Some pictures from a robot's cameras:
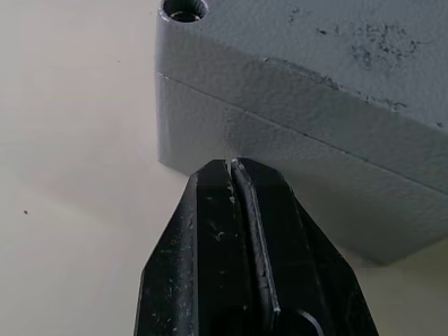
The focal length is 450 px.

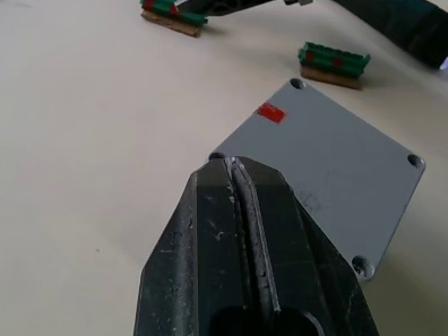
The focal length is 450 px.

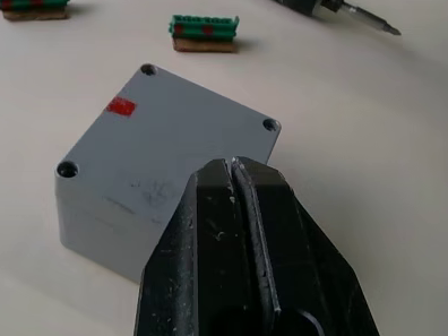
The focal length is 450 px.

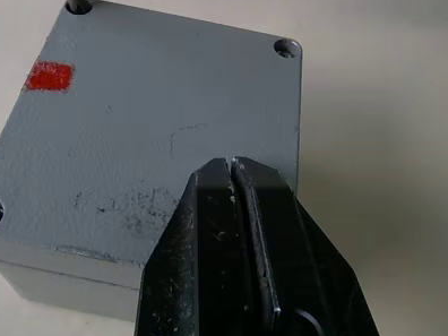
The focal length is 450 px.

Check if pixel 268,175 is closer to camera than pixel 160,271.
No
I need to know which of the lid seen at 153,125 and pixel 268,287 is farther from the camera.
The lid seen at 153,125
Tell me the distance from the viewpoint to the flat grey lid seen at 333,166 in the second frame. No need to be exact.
~19 centimetres
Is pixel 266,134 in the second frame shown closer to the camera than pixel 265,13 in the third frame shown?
Yes
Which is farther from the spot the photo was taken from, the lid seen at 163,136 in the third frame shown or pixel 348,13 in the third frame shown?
Pixel 348,13 in the third frame shown
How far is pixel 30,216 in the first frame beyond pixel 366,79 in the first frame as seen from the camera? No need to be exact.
~4 centimetres
